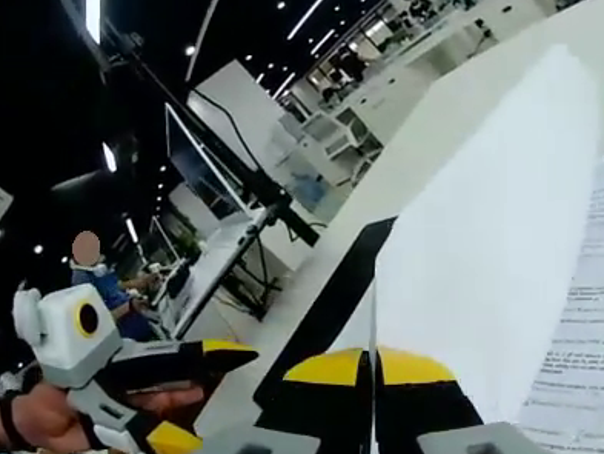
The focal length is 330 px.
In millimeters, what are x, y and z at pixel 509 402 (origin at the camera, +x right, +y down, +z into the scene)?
(109, 101, 135)

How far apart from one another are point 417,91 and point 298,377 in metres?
2.632

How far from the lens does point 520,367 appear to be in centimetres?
14.4

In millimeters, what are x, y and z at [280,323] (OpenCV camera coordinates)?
(-37, 153, 501)

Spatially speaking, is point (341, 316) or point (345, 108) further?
point (345, 108)

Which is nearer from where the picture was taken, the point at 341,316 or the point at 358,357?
the point at 358,357

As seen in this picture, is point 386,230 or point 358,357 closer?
point 358,357

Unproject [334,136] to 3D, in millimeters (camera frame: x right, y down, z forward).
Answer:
(317, -931, 3245)

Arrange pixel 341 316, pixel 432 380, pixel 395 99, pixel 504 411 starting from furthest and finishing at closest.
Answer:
pixel 395 99
pixel 341 316
pixel 504 411
pixel 432 380

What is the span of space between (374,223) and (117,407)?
1.396 ft

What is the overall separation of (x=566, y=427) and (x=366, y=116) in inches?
114.03

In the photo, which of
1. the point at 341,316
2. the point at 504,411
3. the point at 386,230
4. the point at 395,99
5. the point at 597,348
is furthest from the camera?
the point at 395,99

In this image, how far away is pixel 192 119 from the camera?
633mm

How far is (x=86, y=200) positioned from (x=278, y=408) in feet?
6.082

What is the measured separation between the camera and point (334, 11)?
4802 millimetres

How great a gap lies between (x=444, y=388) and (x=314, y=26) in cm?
602.2

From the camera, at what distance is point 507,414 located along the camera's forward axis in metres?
0.130

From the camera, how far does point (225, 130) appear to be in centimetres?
451.5

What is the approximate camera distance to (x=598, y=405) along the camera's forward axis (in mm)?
89

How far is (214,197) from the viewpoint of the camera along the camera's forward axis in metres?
0.653

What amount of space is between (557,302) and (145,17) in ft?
12.612

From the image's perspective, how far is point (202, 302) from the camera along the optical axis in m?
0.493

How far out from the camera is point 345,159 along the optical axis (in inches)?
135.49
